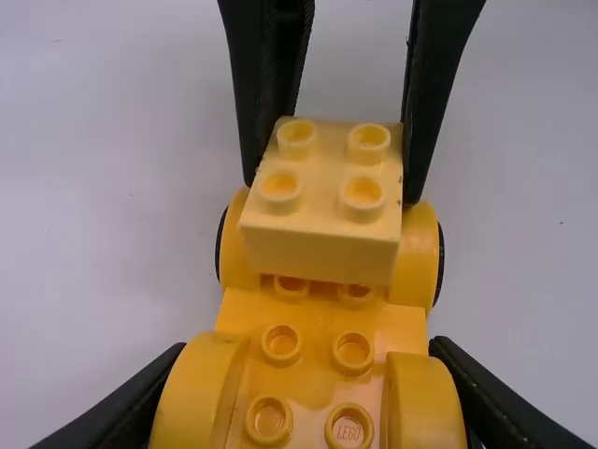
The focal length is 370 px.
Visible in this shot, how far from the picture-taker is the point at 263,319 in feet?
0.301

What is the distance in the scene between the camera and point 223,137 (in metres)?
0.164

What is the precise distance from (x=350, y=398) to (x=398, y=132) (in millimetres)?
63

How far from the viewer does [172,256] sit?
125 millimetres

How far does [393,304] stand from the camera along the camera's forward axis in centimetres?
9.4

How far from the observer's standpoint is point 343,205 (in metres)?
0.074

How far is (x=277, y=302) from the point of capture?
0.094 m

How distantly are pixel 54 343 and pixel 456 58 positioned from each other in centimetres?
12.8

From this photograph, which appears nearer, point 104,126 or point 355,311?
point 355,311

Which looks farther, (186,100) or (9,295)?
(186,100)

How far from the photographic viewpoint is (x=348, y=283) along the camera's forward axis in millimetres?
94

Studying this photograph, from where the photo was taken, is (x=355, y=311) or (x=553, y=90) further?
(x=553, y=90)

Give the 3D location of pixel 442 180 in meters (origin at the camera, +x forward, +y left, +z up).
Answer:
(0.147, -0.055, 0.019)

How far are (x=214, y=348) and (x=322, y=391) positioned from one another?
0.026 meters

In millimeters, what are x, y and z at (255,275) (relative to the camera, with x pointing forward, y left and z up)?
(96, 13, -12)

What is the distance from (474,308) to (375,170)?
0.198 feet

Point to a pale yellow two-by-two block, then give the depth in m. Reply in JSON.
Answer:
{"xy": [320, 238], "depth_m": 0.074}

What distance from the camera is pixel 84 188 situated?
5.71 inches
